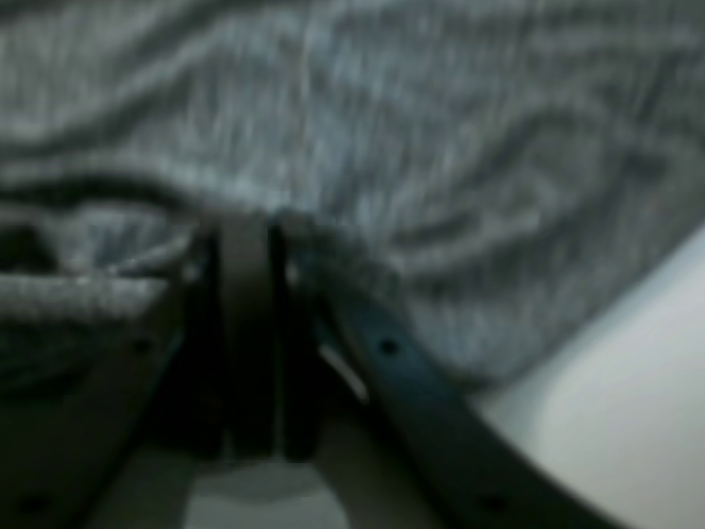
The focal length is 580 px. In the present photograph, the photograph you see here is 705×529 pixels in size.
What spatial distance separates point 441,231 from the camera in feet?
0.630

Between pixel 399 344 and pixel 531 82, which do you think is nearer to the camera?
pixel 399 344

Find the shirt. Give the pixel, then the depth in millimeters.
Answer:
(225, 56), 210 millimeters

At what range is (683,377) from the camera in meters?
0.192

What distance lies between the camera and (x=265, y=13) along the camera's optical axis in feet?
0.723

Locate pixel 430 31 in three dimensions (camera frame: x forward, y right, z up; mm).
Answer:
(228, 27, 86)

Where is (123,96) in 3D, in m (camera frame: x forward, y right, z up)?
(0.197, -0.080, 0.058)

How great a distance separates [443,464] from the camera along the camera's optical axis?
0.062 meters

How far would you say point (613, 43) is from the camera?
0.771ft

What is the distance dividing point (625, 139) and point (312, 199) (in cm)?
11.2

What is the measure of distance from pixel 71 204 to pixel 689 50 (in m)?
0.228

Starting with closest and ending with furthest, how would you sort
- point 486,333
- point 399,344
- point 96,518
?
point 96,518
point 399,344
point 486,333

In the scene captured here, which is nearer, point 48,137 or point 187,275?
point 187,275

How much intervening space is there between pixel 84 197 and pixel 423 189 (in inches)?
4.41

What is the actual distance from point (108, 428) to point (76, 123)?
0.515 ft

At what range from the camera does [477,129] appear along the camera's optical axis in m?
0.214

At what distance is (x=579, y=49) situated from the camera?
23.2cm

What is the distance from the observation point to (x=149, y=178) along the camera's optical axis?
185 millimetres
